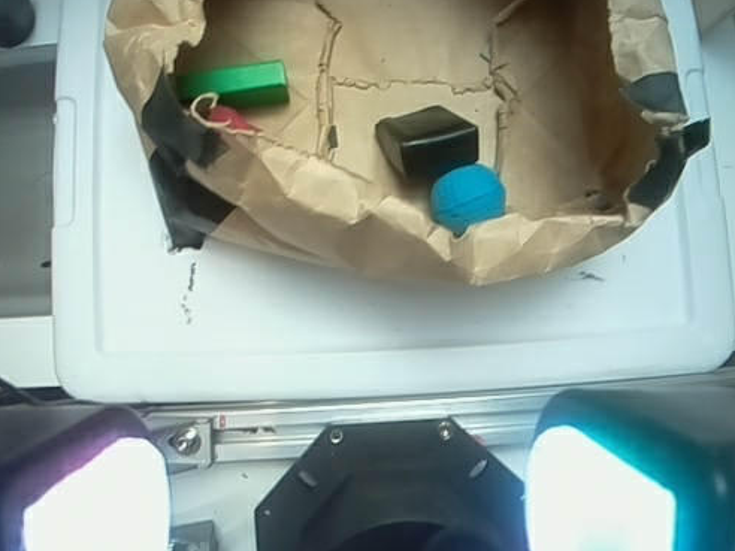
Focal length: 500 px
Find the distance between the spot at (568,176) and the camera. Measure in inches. I'd estimate 12.1 in.
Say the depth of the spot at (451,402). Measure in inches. It's 12.4 in away.
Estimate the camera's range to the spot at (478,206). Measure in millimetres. 272 mm or so.
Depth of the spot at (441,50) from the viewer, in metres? Around 0.314 m.
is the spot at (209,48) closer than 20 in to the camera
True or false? true
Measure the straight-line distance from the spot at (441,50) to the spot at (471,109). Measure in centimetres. It's about 4.4 cm.
